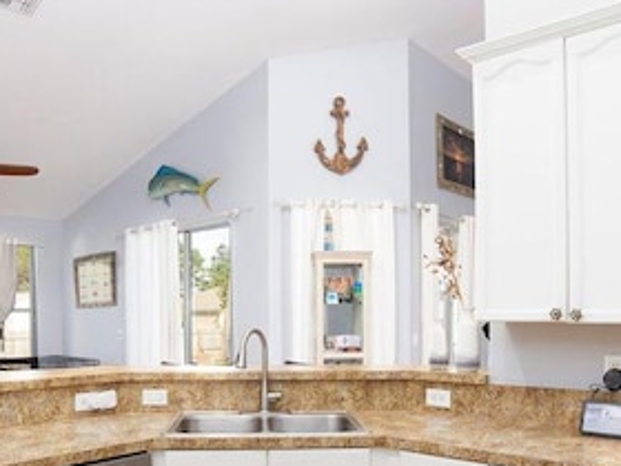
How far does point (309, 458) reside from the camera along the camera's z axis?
2184 millimetres

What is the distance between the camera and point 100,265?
281 inches

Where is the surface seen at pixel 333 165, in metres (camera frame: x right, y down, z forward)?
(0.16, -0.51, 5.09)

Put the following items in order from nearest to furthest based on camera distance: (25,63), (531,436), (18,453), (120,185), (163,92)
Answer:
(18,453)
(531,436)
(25,63)
(163,92)
(120,185)

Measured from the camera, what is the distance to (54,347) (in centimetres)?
767

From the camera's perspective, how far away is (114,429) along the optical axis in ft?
7.47

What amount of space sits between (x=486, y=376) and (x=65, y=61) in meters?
3.93

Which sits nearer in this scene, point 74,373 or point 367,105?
point 74,373

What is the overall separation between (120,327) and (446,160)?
12.7ft

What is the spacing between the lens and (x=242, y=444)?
84.9 inches

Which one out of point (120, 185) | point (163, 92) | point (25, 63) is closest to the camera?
point (25, 63)

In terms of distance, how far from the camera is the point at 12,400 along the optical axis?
2.34m

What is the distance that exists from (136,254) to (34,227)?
84.1 inches

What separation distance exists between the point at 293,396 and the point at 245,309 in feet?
8.40

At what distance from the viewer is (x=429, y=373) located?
8.93 feet

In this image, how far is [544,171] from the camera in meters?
2.33

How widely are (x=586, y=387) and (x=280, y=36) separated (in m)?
3.59

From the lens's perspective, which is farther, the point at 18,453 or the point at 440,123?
the point at 440,123

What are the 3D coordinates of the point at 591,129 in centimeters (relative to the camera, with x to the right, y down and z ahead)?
(94, -33, 225)

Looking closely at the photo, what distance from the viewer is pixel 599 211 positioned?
222 centimetres

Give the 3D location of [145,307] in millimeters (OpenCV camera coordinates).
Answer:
(-1693, 771, 6151)

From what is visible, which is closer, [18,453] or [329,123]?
[18,453]

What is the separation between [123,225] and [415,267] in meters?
3.44
